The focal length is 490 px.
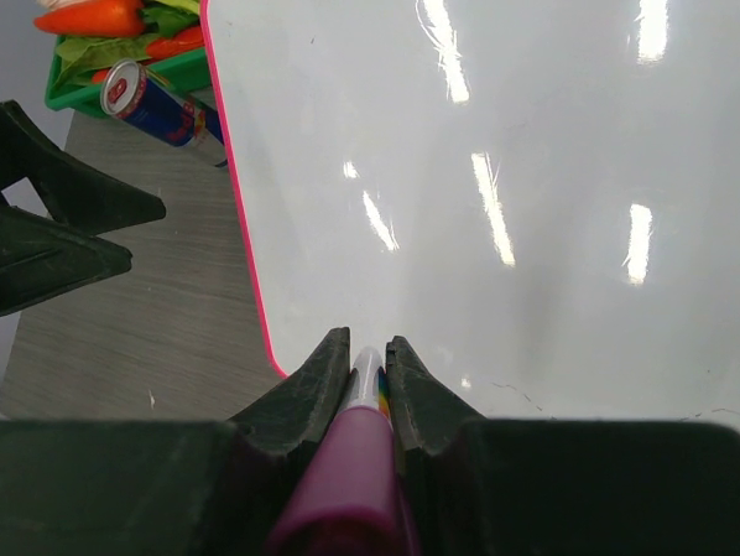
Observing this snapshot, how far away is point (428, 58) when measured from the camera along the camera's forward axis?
9.05 inches

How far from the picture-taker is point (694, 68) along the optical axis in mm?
186

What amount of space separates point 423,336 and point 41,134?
11.65 inches

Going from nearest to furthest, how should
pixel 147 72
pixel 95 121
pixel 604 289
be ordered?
pixel 604 289 → pixel 147 72 → pixel 95 121

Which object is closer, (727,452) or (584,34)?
(727,452)

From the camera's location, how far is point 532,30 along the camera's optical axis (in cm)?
20.5

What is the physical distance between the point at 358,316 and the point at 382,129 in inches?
5.24

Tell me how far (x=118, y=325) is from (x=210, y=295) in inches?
6.10

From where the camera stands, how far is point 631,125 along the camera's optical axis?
0.204m

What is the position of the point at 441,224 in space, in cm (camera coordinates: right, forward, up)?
(4.1, 27.6, 3.0)

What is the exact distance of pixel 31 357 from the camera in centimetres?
65.7

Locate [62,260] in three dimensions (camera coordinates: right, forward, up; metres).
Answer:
(-0.167, 0.263, 0.009)

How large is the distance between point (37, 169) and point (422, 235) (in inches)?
10.45

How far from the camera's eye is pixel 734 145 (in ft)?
0.621

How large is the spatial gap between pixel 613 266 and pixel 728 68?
9.4 centimetres

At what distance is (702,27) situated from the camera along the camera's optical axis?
0.180m

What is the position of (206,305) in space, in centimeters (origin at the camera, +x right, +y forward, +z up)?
(-17.3, 51.1, -2.9)

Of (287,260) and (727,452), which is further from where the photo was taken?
(287,260)

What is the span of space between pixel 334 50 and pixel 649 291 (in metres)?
0.199

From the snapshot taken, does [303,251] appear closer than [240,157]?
No

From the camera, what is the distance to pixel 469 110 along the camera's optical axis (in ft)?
0.760

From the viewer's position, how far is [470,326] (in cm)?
29.6

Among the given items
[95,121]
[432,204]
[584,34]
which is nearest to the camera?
[584,34]
